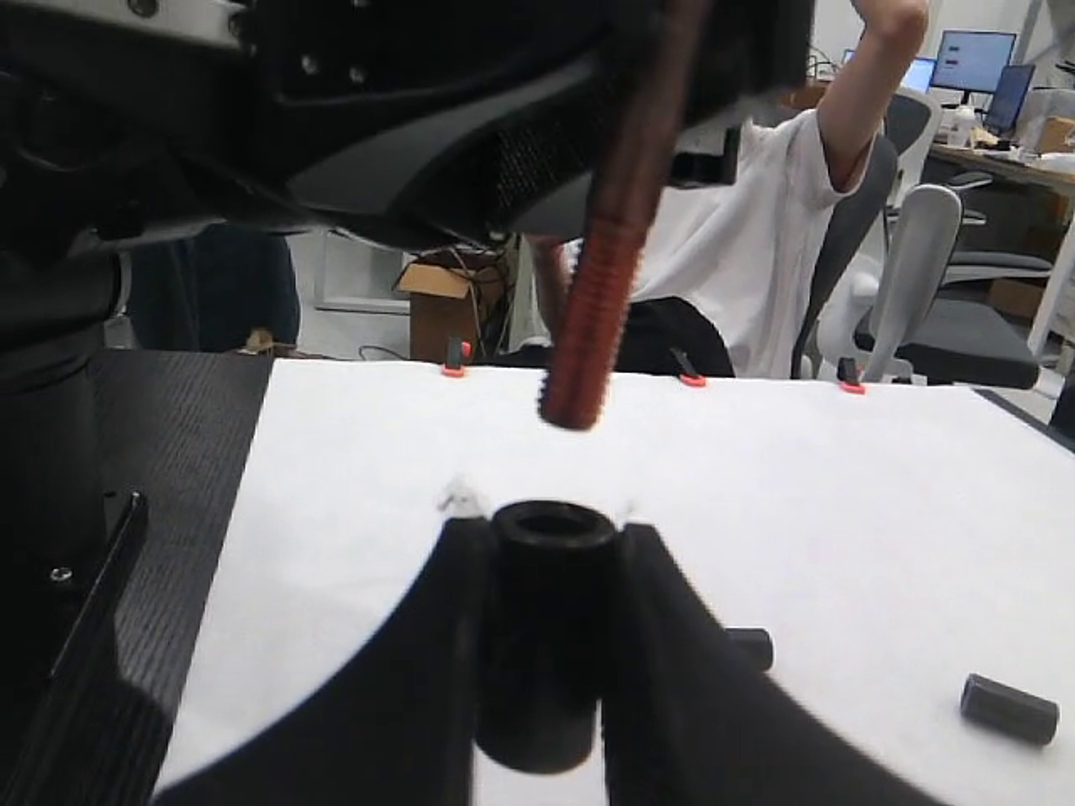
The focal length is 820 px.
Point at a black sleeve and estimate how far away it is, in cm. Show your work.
Location: (548, 647)
Opposite edges: (531, 773), (559, 503)
Span in the image = sqrt((559 - 531)^2 + (773 - 503)^2) = 271 px
Real span ≈ 3.4 cm
Depth = focal length * real span / span in the image = 820 * 3.4 / 271 = 10.3 cm
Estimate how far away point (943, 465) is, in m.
0.566
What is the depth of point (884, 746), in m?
0.321
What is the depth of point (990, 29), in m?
3.865
